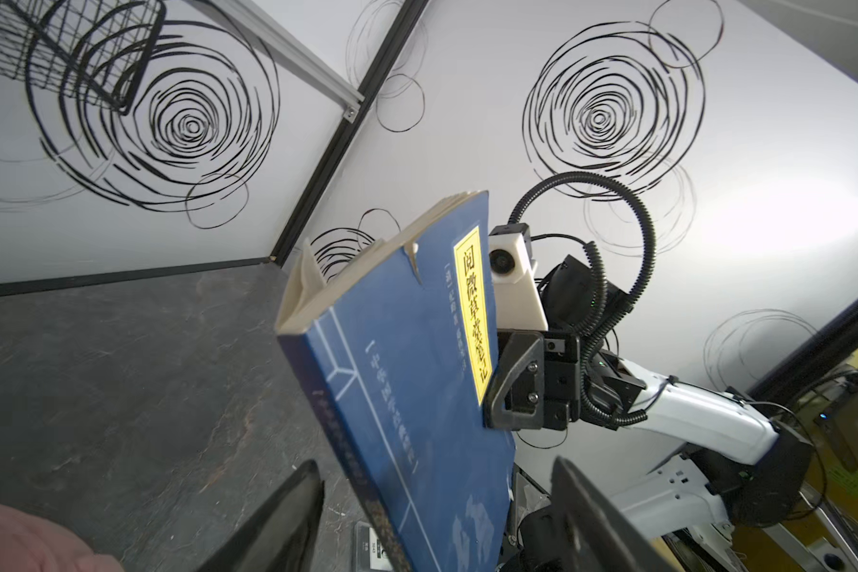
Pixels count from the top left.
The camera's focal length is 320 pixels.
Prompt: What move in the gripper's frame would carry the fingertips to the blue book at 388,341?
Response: 0.014 m to the left, then 0.031 m up, then 0.020 m forward

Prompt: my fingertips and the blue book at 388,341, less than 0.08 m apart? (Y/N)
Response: Y

